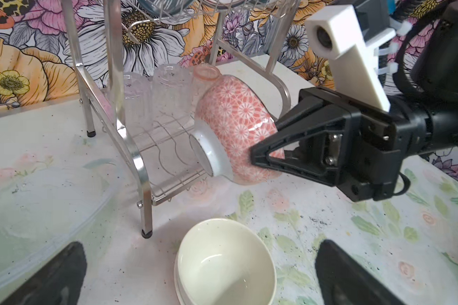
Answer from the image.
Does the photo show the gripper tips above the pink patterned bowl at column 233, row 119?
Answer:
No
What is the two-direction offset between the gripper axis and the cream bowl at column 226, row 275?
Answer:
Right 3.6 centimetres, down 24.0 centimetres
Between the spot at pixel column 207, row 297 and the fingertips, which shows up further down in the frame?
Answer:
The spot at pixel column 207, row 297
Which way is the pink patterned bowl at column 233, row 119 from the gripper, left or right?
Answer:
Right
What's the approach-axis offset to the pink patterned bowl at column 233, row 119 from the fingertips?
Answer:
About 12.3 centimetres
